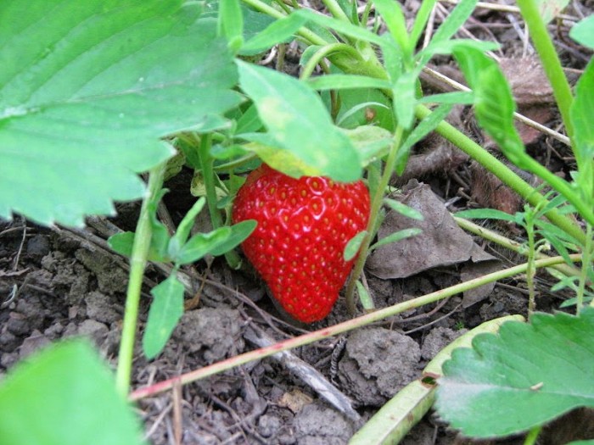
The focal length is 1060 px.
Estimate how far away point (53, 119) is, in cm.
24.5
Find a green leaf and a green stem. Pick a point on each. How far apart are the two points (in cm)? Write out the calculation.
Green leaf: pixel (299, 122), depth ≈ 21.6 cm
Green stem: pixel (337, 329), depth ≈ 25.5 cm
Gap across the image ≈ 4.7 cm
Depth gap = 25.5 − 21.6 = 3.9 cm
Straight-line distance = √(gap across the image² + depth gap²) = √(4.7² + 3.9²) = 6.1 cm
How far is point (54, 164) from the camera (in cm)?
23.0
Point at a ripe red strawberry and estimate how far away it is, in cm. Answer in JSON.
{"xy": [300, 236], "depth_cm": 25.4}
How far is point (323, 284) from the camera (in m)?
0.261
